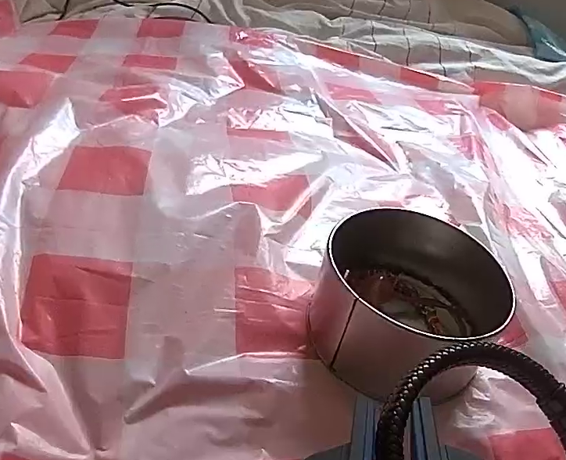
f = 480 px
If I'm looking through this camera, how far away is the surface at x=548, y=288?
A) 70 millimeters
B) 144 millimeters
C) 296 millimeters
C
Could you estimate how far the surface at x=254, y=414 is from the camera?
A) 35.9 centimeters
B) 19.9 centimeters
B
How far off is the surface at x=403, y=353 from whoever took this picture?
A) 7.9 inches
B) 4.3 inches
A
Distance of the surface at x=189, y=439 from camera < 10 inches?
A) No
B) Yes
B
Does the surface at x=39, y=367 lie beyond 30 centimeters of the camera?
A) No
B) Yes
A
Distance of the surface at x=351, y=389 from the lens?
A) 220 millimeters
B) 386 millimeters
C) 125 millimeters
A
